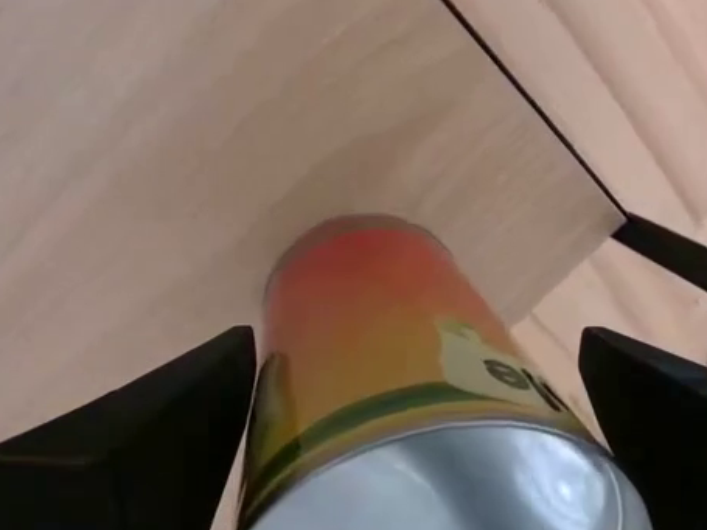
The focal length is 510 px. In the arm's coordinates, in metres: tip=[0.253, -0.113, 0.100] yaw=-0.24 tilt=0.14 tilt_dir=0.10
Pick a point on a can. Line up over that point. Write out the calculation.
Can: pixel (418, 435)
Spot straight below the gripper: (428, 344)
Gap right in the image ~ -0.011 m
Gap up in the image ~ 0.009 m (as if seen from straight overhead; perspective puts the point's pixel below the landing spot)
Image right, in the arm's axes = (cos(yaw), sin(yaw)) = (cos(-0.24), sin(-0.24)) = (0.971, -0.238)
Image up, in the arm's axes = (-sin(yaw), cos(yaw)) = (0.238, 0.971)
Move = gap right * image right + gap up * image up = -0.011 * (0.971, -0.238) + 0.009 * (0.238, 0.971) = (-0.009, 0.011) m
Goal = tip + move = (0.253, -0.113) + (-0.009, 0.011) = (0.244, -0.102) m
Length of the move = sqrt((-0.009)**2 + 0.011**2) = 0.014 m
Already lined up (within 0.02 m)? 0.014 < 0.02, so yes
